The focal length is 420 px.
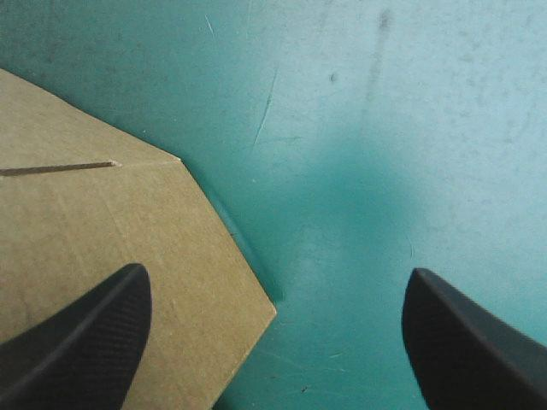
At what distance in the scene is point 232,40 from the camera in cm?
23.3

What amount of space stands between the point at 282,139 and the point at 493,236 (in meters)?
0.121

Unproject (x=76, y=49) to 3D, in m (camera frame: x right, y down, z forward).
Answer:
(-0.116, -0.081, 0.253)

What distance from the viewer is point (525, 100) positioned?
8.14 inches

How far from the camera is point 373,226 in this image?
0.231 meters

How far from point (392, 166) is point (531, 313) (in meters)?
0.104

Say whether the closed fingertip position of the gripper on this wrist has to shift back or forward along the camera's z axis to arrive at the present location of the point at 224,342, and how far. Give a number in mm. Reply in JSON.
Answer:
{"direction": "forward", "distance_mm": 53}

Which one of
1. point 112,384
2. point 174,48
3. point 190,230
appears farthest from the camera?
point 174,48

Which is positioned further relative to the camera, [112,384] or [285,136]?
[285,136]

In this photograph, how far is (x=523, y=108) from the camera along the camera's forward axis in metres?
0.208

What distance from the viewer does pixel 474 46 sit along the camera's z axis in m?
0.208

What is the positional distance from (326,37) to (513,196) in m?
0.125

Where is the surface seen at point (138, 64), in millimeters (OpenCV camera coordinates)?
(-78, -70, 246)

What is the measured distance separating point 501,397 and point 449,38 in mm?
181

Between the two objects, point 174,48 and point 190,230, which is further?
point 174,48

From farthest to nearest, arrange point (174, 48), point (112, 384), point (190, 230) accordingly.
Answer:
point (174, 48)
point (190, 230)
point (112, 384)

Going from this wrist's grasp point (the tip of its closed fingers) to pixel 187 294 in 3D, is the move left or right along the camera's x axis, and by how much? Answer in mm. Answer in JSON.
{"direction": "left", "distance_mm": 36}

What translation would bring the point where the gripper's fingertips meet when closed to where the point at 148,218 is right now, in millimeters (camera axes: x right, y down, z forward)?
(-54, -18, 58)

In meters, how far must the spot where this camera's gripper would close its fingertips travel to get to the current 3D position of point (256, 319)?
0.100

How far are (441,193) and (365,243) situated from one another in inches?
1.87

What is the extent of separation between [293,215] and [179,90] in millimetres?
97

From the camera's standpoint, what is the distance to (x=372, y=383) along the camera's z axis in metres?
0.243

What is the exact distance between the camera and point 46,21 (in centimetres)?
25.5

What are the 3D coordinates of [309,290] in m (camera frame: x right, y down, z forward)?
(0.021, 0.061, 0.243)

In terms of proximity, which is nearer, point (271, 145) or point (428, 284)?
point (428, 284)

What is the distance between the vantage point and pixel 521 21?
0.664 ft

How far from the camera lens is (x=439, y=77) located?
214 mm
